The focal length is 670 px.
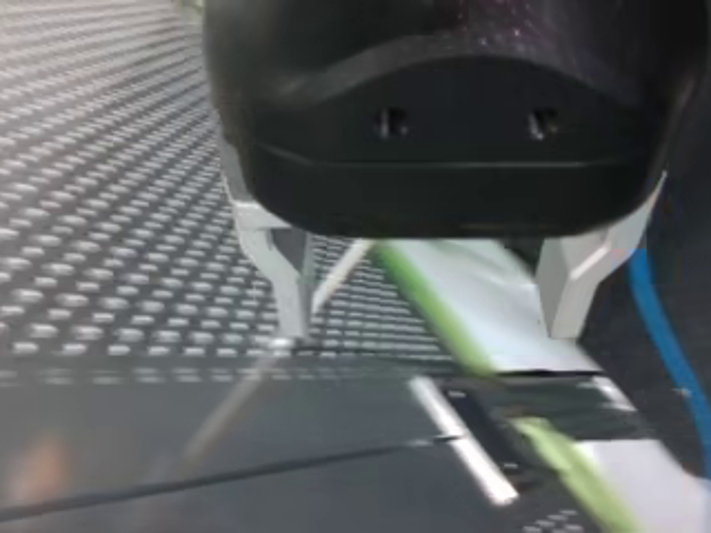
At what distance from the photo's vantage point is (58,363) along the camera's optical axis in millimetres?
267

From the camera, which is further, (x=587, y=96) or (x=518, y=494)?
(x=518, y=494)

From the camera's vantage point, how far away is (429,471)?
37.1 cm

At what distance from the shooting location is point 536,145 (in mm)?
81

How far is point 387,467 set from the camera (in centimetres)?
35.0

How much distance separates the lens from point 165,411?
282 millimetres

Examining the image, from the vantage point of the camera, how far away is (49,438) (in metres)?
0.236

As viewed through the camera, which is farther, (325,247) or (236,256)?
(325,247)

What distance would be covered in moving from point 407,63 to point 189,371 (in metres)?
0.261

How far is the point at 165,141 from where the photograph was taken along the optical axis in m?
0.498

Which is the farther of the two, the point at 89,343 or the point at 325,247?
the point at 325,247

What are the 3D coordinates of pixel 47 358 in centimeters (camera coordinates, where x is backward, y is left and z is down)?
(-26.5, 11.9, 3.6)

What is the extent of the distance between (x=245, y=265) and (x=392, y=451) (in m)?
0.148

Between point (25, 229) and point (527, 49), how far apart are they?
29.9 cm

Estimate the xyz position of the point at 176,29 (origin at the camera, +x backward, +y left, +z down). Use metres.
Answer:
(-0.749, 0.193, -0.256)

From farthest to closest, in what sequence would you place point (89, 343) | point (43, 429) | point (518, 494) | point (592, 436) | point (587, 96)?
point (592, 436), point (518, 494), point (89, 343), point (43, 429), point (587, 96)

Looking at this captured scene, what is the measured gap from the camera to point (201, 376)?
0.313 meters

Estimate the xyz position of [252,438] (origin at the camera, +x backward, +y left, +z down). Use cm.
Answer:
(-30.2, 4.6, 7.7)

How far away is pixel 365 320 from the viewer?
1.551 feet

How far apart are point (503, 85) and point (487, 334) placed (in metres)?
0.560

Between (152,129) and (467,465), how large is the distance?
32.2cm

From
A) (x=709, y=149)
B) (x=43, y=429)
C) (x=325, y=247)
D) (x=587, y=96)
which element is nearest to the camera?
(x=587, y=96)

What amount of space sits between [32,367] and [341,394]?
168 millimetres
